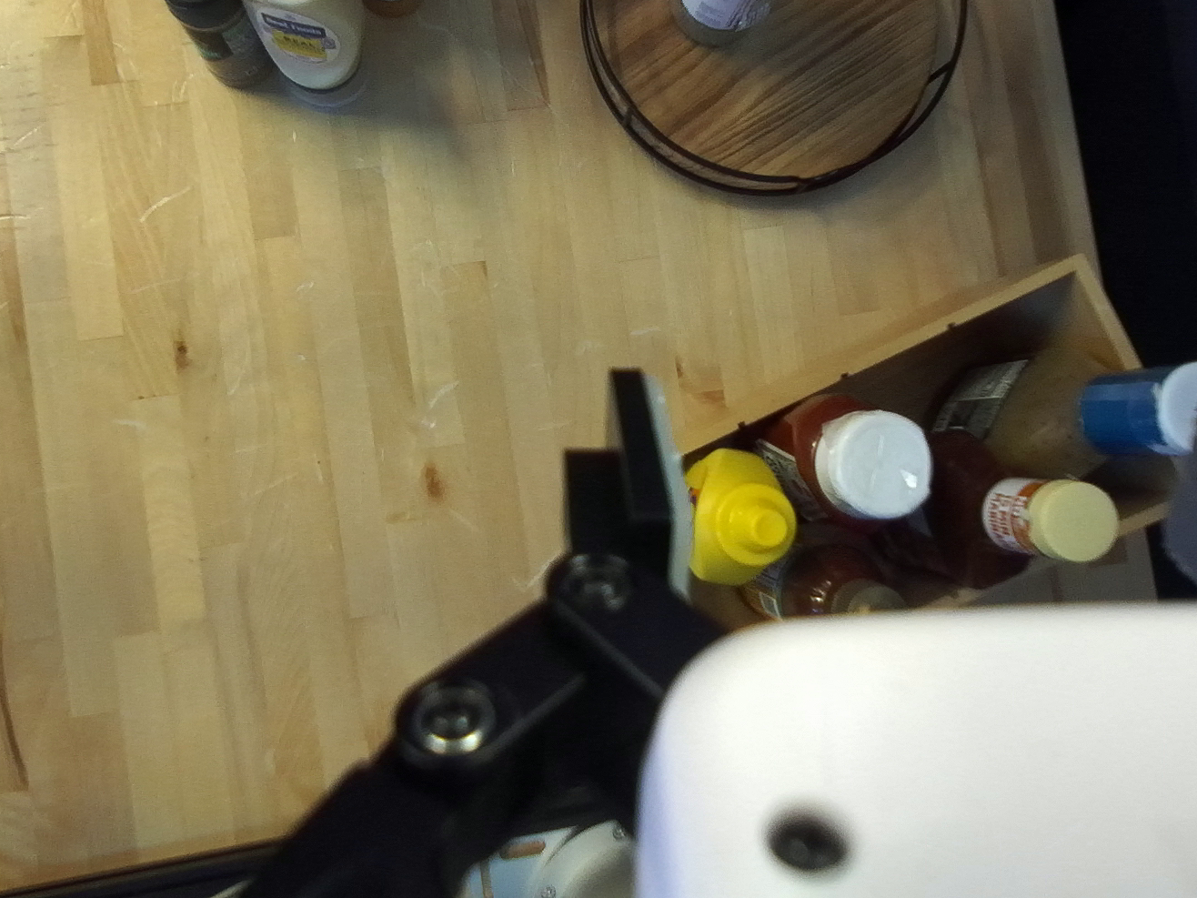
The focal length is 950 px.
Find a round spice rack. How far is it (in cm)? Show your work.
Position in the image: (767, 115)
Edges: (586, 55), (960, 55)
Apparent size = 960 - 586 = 374 px
Actual size ≈ 24.7 cm
Depth = focal length · actual size / apparent size = 950 · 24.7 / 374 = 62.7 cm
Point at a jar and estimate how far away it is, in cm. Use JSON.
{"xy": [706, 19], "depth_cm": 56.8}
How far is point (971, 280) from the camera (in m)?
0.63
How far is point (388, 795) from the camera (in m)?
0.10
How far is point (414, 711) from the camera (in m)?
0.10
